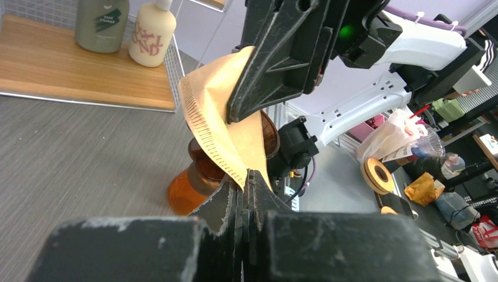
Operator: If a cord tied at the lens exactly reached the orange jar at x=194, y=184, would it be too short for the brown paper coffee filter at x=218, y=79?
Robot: No
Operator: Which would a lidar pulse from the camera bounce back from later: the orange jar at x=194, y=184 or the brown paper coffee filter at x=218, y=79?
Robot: The orange jar
